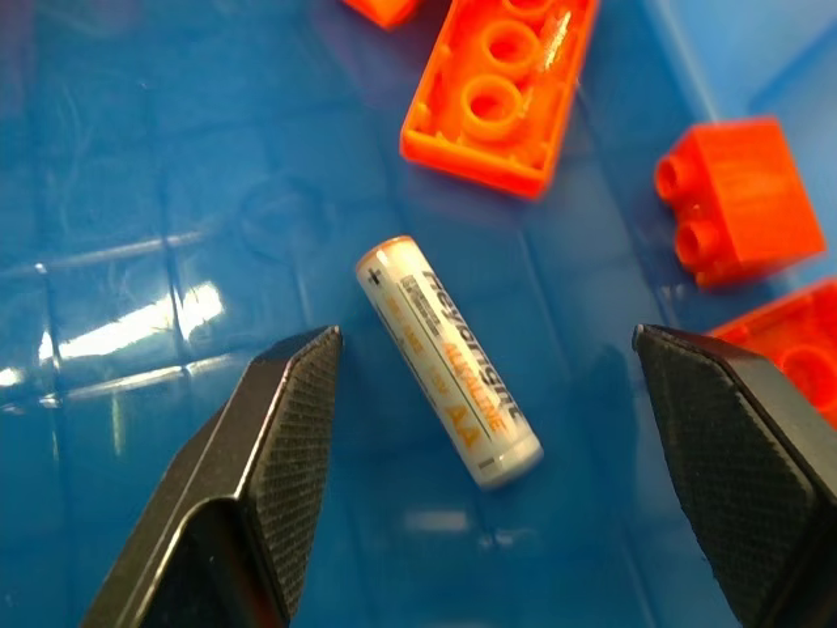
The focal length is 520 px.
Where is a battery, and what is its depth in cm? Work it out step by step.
Position in the image: (487, 425)
Endpoints: (376, 246), (516, 475)
Size in the image = √((516 - 376)² + (475 - 246)²) = 268 px
Actual size ≈ 5.1 cm
Distance from the camera = focal length · actual size / size in the image = 520 · 5.1 / 268 = 9.9 cm
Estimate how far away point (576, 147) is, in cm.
12.1
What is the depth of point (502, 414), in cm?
9.6
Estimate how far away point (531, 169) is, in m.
0.109
